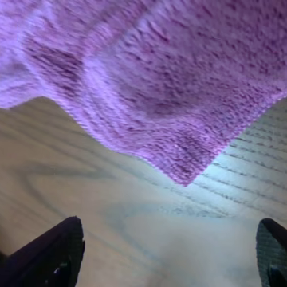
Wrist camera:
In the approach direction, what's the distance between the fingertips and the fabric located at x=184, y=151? 0.050 m
